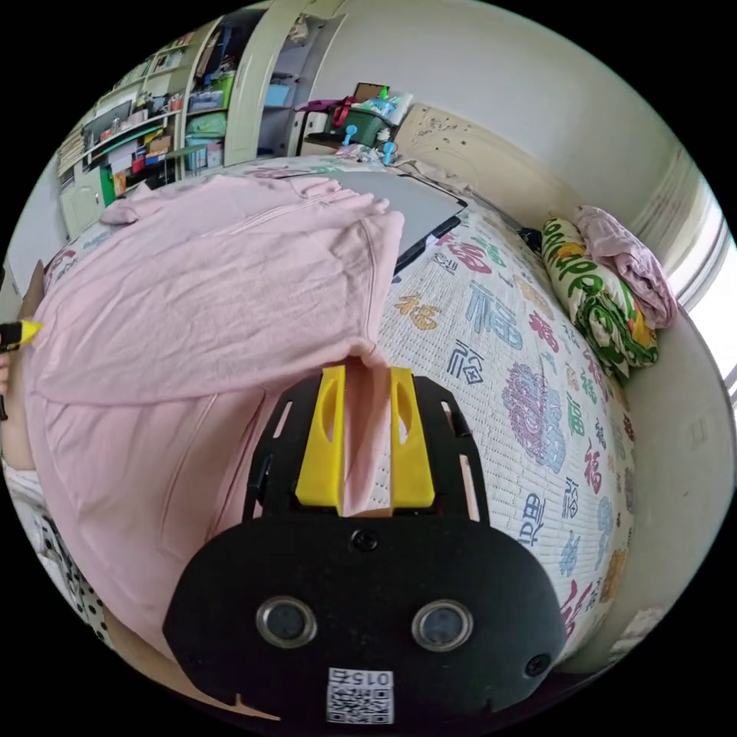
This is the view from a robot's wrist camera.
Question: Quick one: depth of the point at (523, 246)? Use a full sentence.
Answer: The camera is separated from the point at (523, 246) by 141.9 centimetres.

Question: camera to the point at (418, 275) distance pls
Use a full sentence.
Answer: Looking through the camera, the point at (418, 275) is about 51.1 centimetres away.

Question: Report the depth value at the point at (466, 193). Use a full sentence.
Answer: Looking through the camera, the point at (466, 193) is about 164.4 centimetres away.

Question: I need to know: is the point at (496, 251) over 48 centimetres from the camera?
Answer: yes

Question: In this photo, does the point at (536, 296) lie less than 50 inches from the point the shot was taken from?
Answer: yes

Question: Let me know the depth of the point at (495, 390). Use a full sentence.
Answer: In camera coordinates, the point at (495, 390) has a depth of 41.8 centimetres.

